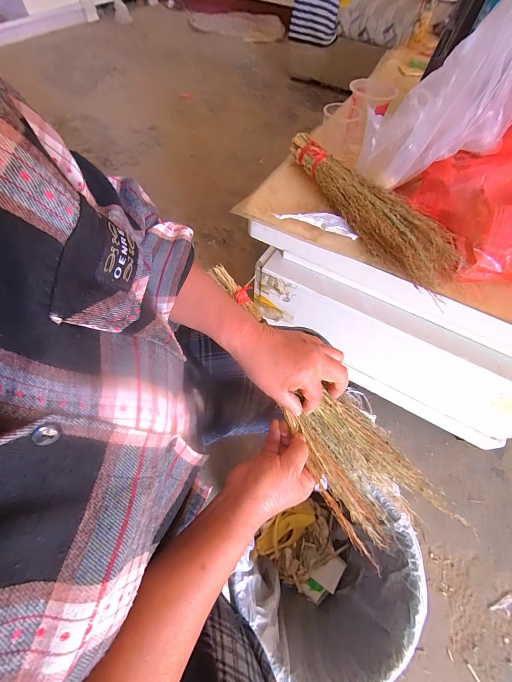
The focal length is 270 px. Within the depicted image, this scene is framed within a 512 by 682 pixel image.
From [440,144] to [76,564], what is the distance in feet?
1.750

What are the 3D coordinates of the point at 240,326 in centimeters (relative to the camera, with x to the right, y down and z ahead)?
(-1.7, -1.6, 28.9)

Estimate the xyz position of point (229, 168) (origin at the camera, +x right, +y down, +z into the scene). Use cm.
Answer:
(-12.9, -83.2, 130.6)

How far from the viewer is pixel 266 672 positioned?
0.896 ft

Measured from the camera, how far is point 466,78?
278 mm

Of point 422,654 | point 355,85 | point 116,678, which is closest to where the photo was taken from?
point 116,678

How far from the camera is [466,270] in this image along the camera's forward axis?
0.371 m

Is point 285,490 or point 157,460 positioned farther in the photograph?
point 285,490

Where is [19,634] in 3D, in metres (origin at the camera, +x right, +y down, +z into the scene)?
(-0.106, 0.132, 0.122)

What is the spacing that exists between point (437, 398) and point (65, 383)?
72.6 centimetres

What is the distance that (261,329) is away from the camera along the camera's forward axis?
29.6 cm

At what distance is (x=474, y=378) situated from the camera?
0.519 m

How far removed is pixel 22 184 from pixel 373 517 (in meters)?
0.410

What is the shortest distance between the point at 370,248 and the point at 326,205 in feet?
0.425

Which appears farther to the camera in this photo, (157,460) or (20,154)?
(157,460)

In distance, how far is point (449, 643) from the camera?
548mm

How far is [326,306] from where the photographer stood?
570 millimetres

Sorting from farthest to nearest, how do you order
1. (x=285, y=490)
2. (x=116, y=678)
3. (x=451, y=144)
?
(x=451, y=144) > (x=285, y=490) > (x=116, y=678)

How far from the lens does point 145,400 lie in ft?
0.569

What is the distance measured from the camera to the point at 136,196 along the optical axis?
0.278 m

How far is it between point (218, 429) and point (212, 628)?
20.1 cm

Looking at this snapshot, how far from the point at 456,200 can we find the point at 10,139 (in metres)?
0.477

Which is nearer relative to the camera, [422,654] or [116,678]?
[116,678]
